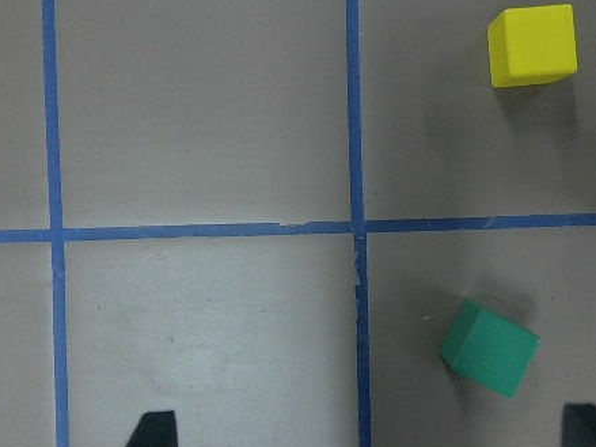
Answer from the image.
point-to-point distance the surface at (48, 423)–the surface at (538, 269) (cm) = 40.6
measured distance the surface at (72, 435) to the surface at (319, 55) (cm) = 35.8
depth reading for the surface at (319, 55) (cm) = 48.7
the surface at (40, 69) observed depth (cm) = 49.2
